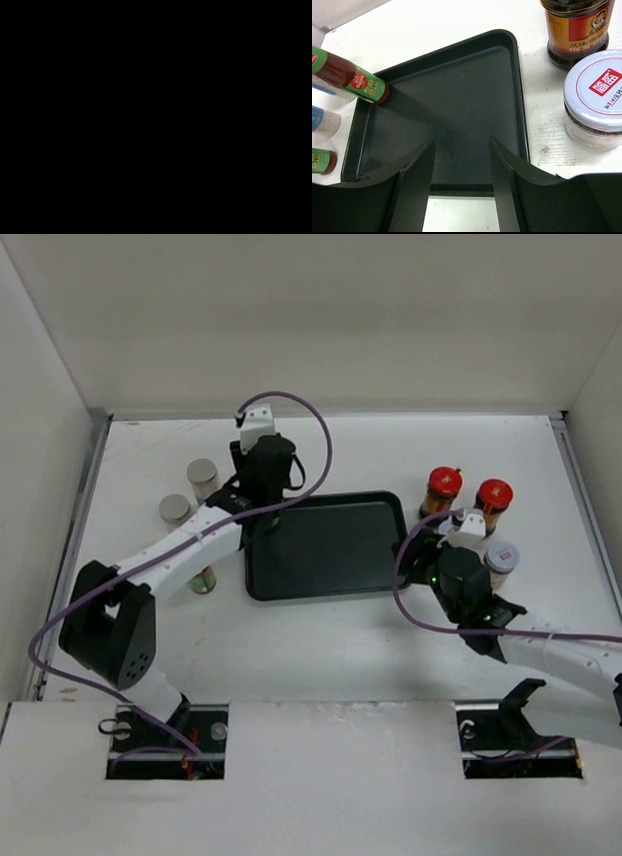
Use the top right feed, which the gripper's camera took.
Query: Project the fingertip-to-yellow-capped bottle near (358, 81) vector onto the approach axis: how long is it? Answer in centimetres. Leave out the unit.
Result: 17.5
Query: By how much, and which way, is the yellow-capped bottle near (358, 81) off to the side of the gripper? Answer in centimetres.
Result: left 18.1
